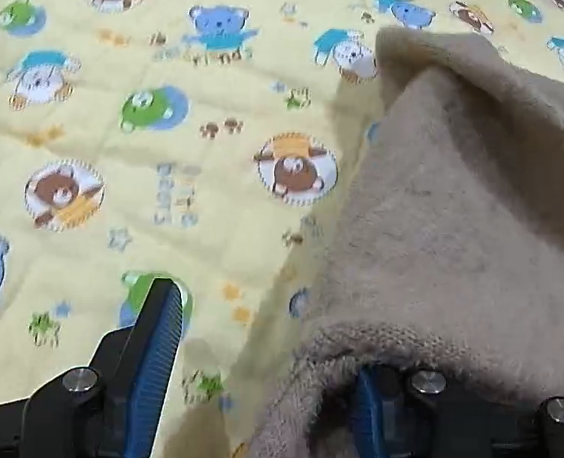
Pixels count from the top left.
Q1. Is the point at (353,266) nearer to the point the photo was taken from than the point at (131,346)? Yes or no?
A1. no

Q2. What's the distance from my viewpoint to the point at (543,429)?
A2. 7.1 cm

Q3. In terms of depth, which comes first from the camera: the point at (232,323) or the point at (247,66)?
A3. the point at (232,323)

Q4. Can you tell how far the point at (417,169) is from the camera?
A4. 14.6 cm

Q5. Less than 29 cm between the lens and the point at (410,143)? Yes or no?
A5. yes

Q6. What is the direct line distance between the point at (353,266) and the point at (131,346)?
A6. 5.8 cm

